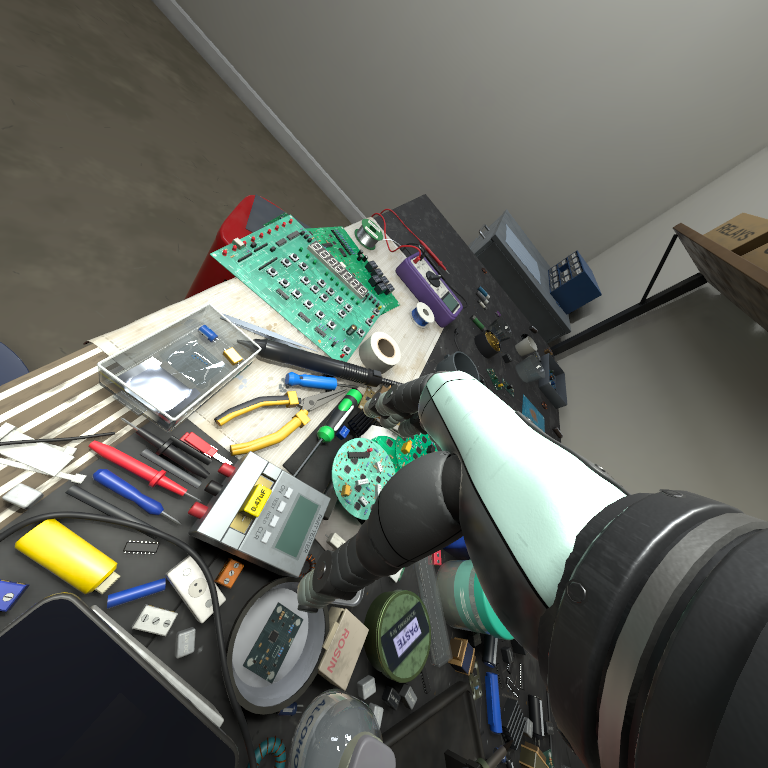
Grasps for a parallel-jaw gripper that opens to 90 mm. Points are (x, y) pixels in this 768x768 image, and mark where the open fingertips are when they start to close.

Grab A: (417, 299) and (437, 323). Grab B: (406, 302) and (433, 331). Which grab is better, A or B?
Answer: B

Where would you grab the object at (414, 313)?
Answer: [[409, 304], [429, 330]]

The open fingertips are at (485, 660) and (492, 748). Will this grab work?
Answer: No

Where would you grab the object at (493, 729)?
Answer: [[474, 683], [499, 681]]

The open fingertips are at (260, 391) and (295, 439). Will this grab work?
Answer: Yes

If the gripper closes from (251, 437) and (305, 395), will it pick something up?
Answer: No

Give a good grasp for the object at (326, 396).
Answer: [[272, 390], [301, 435]]

